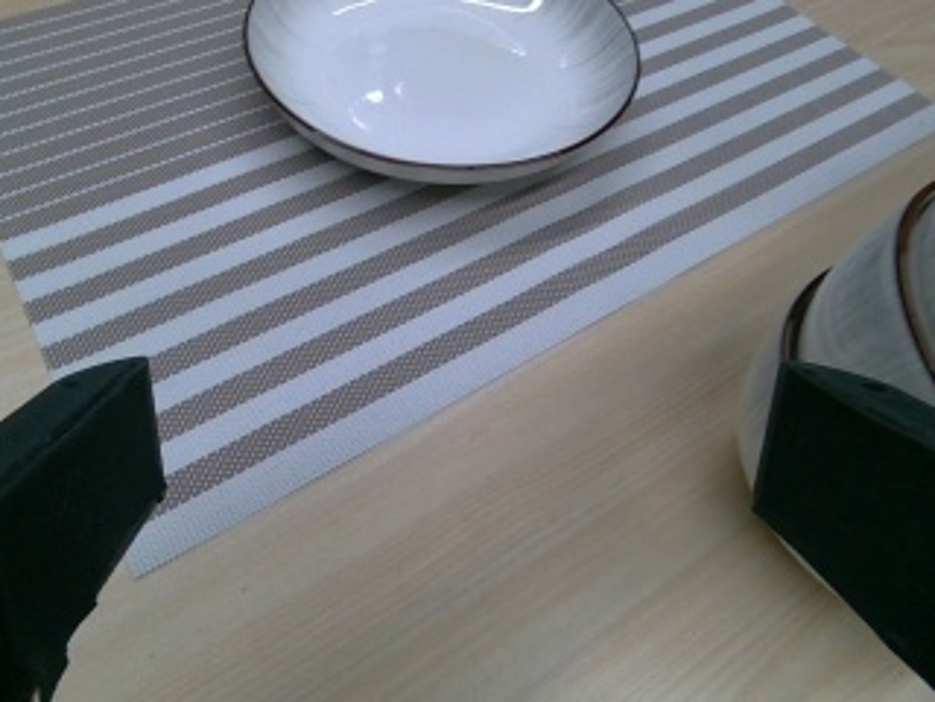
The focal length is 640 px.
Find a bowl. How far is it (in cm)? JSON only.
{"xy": [445, 92], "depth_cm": 30.8}
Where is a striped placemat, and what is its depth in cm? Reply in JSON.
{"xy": [328, 293], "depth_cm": 24.8}
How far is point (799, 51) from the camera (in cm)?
35.7
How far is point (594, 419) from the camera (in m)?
0.228
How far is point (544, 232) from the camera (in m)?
0.272
